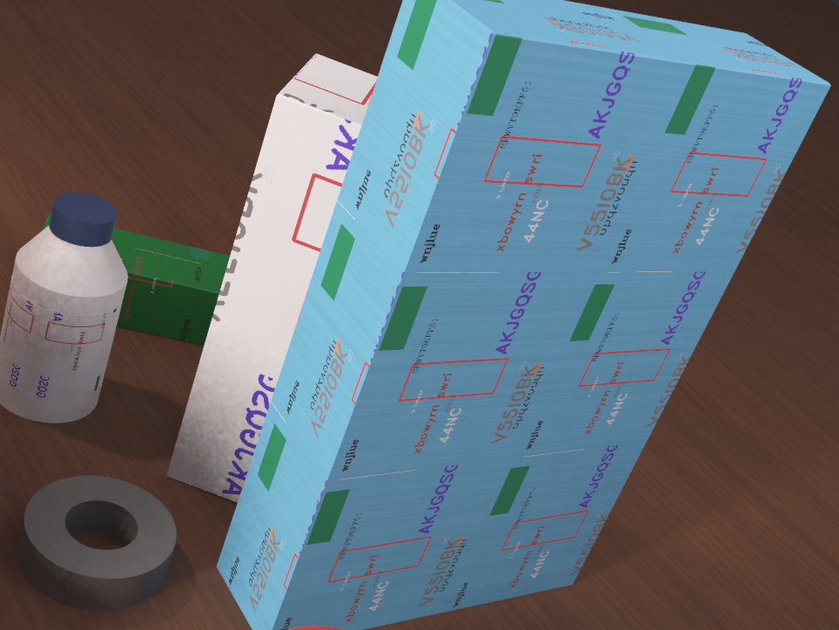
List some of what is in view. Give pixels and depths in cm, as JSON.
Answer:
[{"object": "bottle", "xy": [62, 313], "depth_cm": 58.1}, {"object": "box", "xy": [503, 303], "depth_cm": 47.7}]

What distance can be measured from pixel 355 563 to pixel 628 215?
190 mm

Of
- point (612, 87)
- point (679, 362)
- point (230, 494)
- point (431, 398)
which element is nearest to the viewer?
point (612, 87)

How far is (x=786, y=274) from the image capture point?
115.3 cm

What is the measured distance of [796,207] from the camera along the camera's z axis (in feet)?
4.421

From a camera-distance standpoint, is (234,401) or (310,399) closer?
(310,399)

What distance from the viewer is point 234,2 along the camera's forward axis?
131.4cm

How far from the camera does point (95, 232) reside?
0.576 metres

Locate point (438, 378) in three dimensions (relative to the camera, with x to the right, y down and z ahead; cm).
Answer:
(0.7, 2.5, 48.3)

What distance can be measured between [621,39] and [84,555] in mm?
306

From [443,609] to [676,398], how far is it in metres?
0.335

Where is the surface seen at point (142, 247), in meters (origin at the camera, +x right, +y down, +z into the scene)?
(-0.164, -0.040, 0.717)

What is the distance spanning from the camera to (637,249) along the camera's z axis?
503 millimetres

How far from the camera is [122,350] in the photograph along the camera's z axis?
0.688m

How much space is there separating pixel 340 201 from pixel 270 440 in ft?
0.374

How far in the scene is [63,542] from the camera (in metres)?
0.519

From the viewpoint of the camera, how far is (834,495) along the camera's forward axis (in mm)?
816

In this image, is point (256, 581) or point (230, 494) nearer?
point (256, 581)
